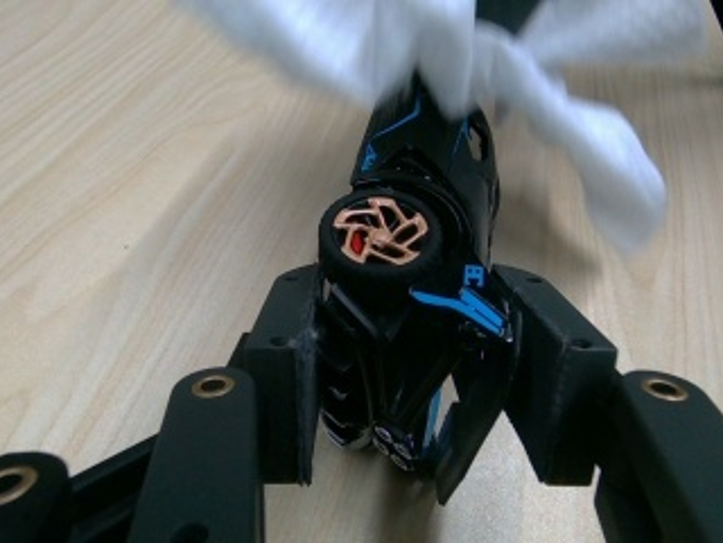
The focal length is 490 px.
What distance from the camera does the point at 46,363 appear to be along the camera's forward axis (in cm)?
13.5

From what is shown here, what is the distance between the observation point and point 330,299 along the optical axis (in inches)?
3.33

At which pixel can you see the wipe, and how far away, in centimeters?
(516, 69), 10.5 centimeters

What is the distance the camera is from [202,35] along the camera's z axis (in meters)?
0.25

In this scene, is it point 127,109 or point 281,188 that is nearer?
point 281,188

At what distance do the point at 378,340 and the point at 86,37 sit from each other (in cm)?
25.0

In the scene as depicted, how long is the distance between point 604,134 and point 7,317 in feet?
0.55

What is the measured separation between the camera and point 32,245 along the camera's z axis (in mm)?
160

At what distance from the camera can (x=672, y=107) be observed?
0.25 meters

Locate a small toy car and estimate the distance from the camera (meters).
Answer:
(416, 281), 0.080 meters

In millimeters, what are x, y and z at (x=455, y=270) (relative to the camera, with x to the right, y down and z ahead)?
(16, 0, 84)

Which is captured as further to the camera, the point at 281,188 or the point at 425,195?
the point at 281,188

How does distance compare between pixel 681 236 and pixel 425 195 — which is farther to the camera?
pixel 681 236

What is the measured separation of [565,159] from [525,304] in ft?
0.50

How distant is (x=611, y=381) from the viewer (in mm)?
70

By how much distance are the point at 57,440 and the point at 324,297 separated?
87 millimetres

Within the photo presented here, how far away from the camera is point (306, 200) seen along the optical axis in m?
0.18

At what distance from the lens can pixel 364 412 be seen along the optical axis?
91 mm

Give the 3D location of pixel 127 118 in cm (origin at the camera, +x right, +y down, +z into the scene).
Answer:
(-9.8, -6.4, 20.5)
